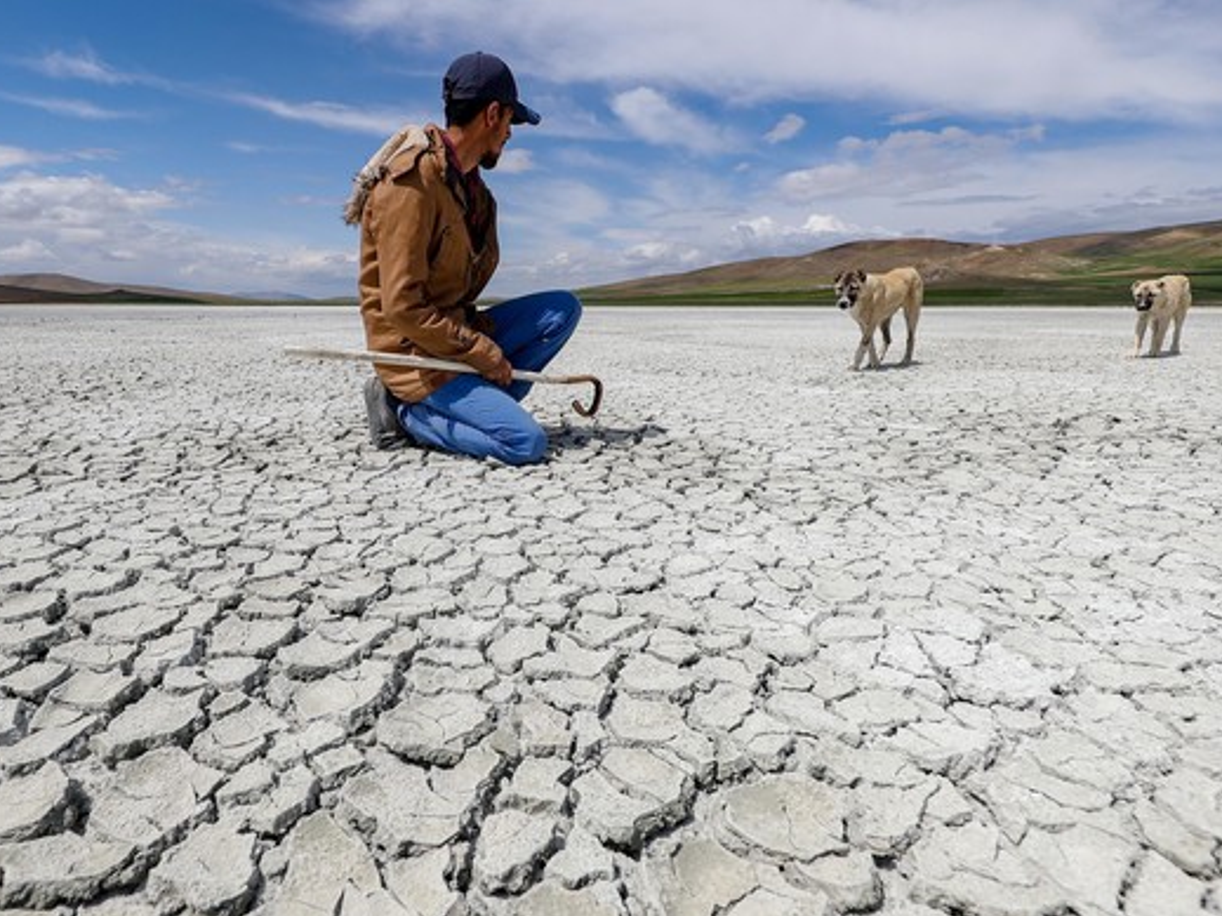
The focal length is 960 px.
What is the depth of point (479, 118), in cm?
236.9
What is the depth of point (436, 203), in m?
2.37
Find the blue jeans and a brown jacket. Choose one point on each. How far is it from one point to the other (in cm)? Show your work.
Blue jeans: pixel (490, 403), depth ≈ 252.7 cm
Brown jacket: pixel (422, 264), depth ≈ 240.4 cm
Gap in the image plane ≈ 37.5 cm
Depth gap = 252.7 - 240.4 = 12.3 cm
Total distance = √(gap in the image plane² + depth gap²) = √(37.5² + 12.3²) = 39.5 cm
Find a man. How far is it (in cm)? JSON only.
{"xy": [448, 279], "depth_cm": 250.3}
